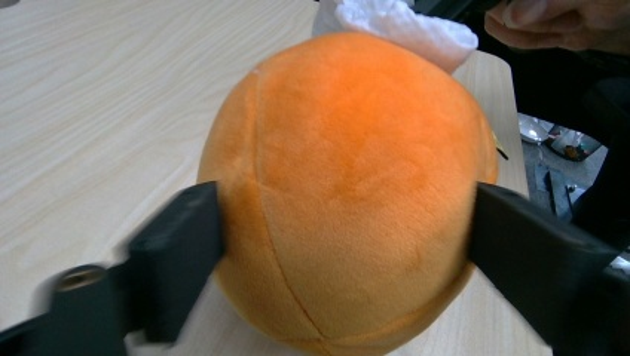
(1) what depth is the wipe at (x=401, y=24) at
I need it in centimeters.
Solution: The depth is 12.0 centimeters.
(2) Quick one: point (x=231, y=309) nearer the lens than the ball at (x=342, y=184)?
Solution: No.
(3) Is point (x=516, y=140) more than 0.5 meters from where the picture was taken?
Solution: No.
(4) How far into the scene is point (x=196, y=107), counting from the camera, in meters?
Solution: Estimated at 0.247 meters.
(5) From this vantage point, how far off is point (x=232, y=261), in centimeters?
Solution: I'd say 8.6 centimeters.
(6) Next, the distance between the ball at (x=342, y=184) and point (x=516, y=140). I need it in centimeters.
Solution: Around 27.2 centimeters.
